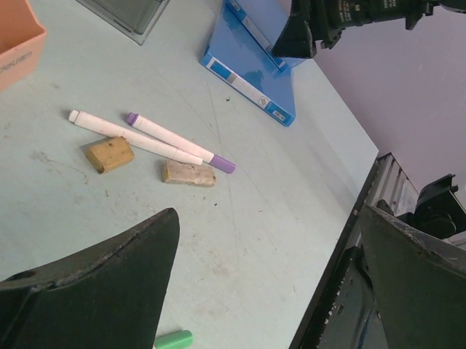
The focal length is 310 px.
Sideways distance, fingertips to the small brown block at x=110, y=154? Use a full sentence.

To be in line with the small brown block at x=110, y=154, the fingertips should slide 5.2 in to the left.

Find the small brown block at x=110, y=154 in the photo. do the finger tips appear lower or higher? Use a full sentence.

In the photo, the finger tips appear lower than the small brown block at x=110, y=154.

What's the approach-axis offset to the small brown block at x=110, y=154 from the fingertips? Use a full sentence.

The fingertips would draw level with the small brown block at x=110, y=154 after a forward move of 3.8 in.

